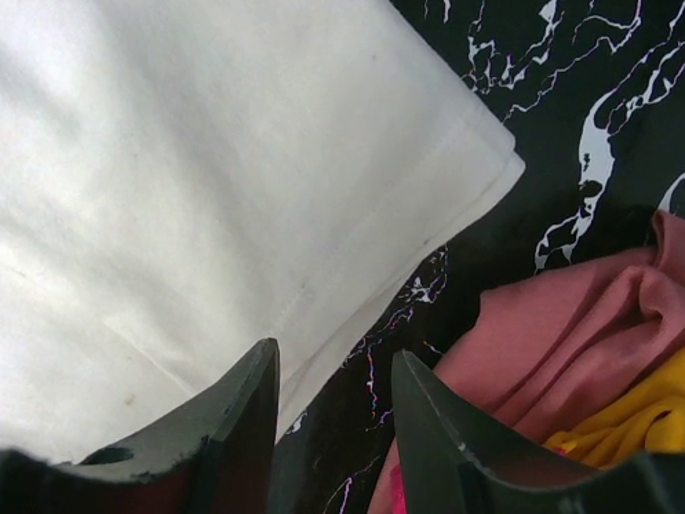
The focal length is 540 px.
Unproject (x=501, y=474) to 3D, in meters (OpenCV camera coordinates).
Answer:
(0.019, 0.026, 0.063)

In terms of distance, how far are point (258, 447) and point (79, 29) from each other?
0.11 meters

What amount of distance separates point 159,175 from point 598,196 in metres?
0.16

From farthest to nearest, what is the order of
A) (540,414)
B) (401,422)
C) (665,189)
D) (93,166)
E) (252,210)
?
(665,189) → (540,414) → (252,210) → (93,166) → (401,422)

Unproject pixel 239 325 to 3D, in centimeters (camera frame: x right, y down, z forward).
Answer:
(-3.4, 2.3, 17.5)

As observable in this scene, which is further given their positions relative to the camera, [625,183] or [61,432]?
[625,183]

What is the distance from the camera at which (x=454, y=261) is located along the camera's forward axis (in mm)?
203

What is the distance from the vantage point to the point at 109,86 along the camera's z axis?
0.469ft

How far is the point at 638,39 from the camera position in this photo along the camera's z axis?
0.619 feet

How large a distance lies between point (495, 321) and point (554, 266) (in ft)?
0.14

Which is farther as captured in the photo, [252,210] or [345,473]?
[345,473]

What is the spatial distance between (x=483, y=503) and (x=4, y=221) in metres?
0.15

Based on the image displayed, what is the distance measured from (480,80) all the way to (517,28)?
0.063 ft

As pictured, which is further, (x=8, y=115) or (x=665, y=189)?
(x=665, y=189)

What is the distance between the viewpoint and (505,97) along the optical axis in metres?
0.18

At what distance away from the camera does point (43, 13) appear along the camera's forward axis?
0.13 meters

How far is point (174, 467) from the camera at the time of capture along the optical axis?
6.6 centimetres

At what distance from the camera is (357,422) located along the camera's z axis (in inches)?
8.68

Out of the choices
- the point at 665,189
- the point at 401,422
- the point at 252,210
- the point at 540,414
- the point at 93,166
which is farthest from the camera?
the point at 665,189

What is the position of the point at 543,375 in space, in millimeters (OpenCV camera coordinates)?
(75, 44, 198)

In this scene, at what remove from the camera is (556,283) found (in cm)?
20.0

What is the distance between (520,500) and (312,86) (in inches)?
5.46

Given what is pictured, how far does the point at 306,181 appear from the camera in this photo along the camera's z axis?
0.17 metres
